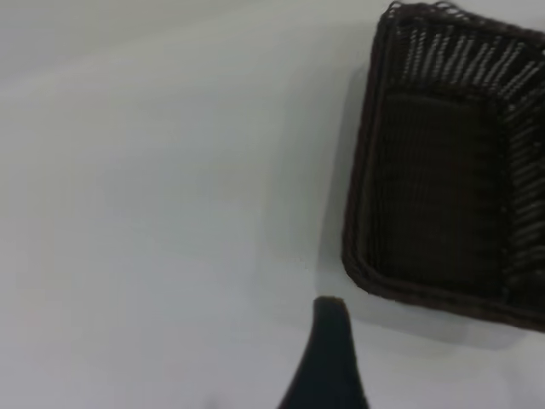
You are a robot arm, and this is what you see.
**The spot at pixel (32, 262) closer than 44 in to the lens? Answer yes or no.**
Yes.

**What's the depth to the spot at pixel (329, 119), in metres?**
0.591 m.

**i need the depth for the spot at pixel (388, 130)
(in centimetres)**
58.0 cm.

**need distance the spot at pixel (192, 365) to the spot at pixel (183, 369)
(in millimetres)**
8 mm.

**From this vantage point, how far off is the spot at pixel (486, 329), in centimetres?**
50.8 cm.

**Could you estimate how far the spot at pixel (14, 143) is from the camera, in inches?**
22.1 in.

